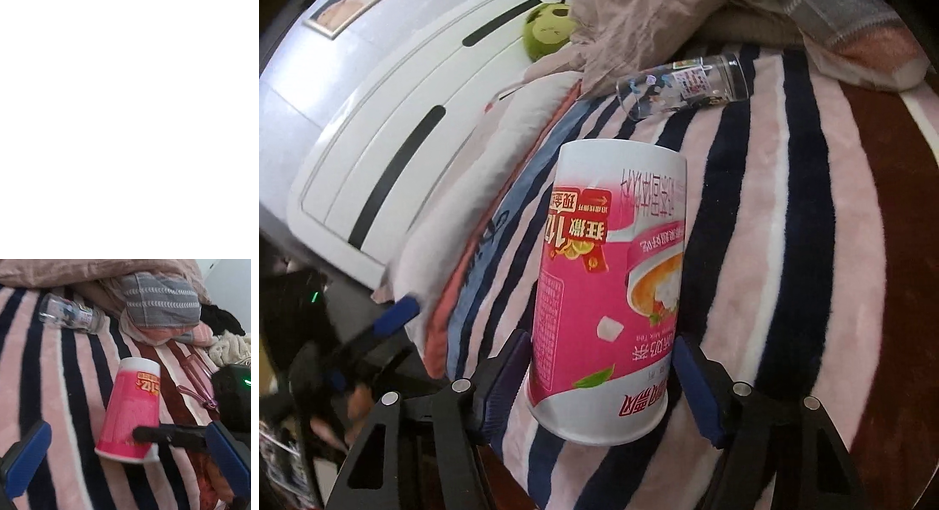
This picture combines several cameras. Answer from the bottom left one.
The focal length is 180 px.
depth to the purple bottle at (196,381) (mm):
512
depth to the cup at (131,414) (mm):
208
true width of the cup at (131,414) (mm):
66
